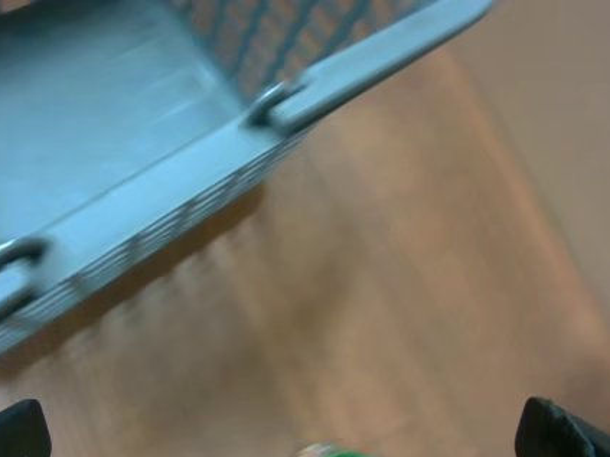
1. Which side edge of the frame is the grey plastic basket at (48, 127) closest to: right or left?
Left.
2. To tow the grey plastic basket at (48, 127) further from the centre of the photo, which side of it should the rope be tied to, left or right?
Left.
